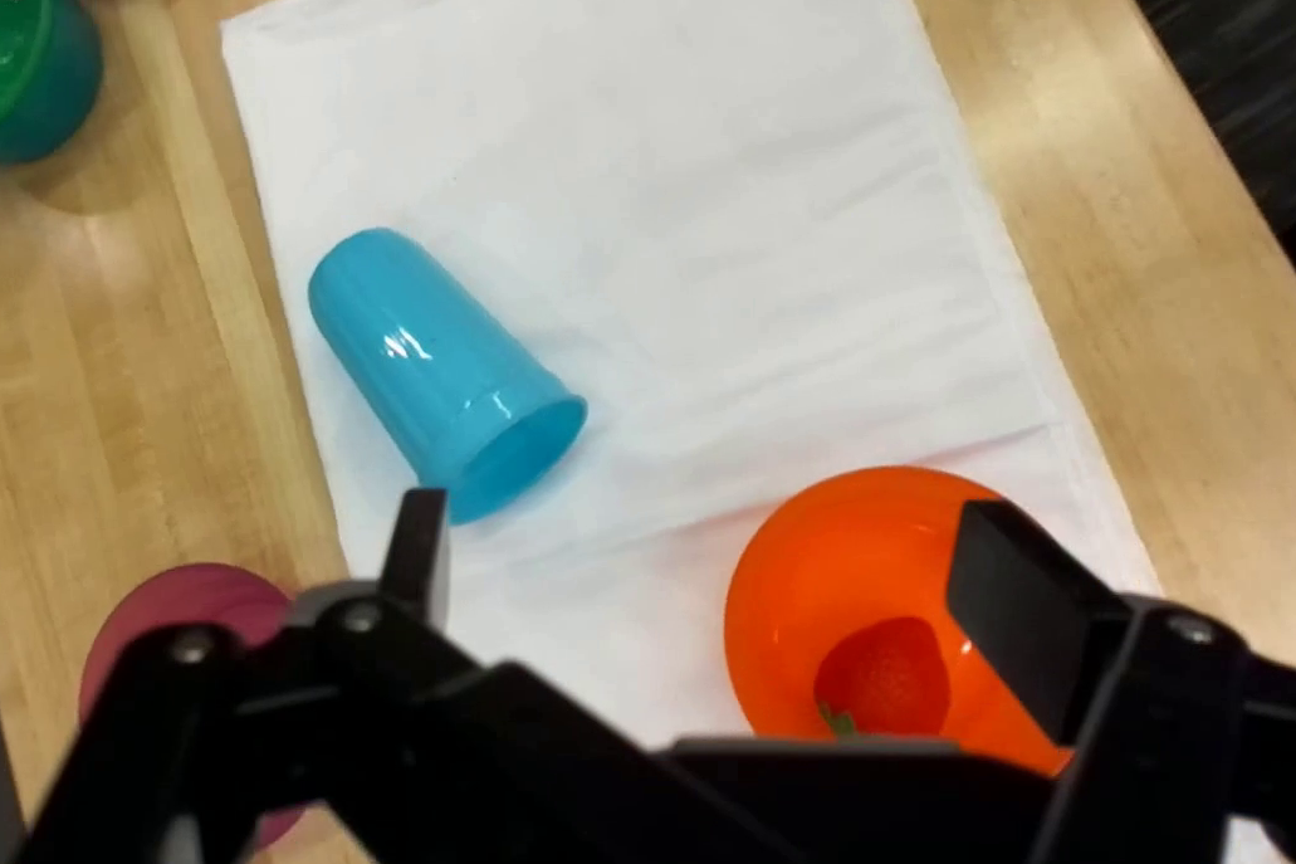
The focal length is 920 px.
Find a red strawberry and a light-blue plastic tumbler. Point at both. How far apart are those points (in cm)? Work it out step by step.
Red strawberry: pixel (883, 681), depth ~ 33.9 cm
Light-blue plastic tumbler: pixel (436, 366), depth ~ 35.7 cm
Offset across the image ~ 20.3 cm
Depth offset = 35.7 - 33.9 = 1.8 cm
Straight-line distance = sqrt(offset across the image**2 + depth offset**2) = sqrt(20.3**2 + 1.8**2) = 20.4 cm
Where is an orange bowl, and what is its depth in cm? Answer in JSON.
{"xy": [845, 561], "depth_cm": 34.5}
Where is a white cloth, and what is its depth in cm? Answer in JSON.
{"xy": [688, 164], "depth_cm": 40.8}
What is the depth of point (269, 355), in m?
0.457
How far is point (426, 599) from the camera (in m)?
0.123
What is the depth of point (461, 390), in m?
0.351
